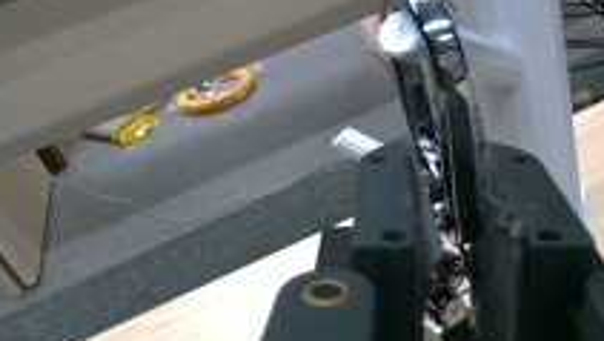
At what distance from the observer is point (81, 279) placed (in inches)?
67.07

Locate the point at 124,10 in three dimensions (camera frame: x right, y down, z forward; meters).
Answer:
(-0.393, -0.363, 1.463)

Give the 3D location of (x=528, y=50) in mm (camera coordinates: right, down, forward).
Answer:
(44, -24, 116)

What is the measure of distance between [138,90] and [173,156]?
0.559m

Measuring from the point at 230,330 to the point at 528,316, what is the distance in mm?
307

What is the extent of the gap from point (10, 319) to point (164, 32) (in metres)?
0.808

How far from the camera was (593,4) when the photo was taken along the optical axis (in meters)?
1.931

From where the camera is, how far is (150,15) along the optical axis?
4.881 ft

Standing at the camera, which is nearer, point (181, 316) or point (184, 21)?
point (181, 316)

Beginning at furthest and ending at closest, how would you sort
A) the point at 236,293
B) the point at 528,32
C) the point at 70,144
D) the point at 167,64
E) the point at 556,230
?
the point at 70,144
the point at 167,64
the point at 236,293
the point at 528,32
the point at 556,230

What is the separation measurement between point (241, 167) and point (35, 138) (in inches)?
22.69

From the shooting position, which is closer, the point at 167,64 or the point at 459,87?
the point at 459,87

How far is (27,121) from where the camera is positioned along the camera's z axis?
152.2cm

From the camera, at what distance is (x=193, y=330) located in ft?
1.238

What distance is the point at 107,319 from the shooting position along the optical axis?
1539 mm

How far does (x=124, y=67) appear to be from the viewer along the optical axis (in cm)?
153.0

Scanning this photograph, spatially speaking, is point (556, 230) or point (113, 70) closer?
point (556, 230)

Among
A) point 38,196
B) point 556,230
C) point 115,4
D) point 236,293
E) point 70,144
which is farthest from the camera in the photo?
point 70,144

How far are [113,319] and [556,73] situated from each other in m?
1.536

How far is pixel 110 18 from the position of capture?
57.60 inches

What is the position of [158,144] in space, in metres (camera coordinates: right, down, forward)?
(-0.475, -0.090, 2.211)

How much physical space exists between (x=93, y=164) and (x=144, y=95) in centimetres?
73.5

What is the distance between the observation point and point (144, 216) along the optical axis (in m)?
1.863
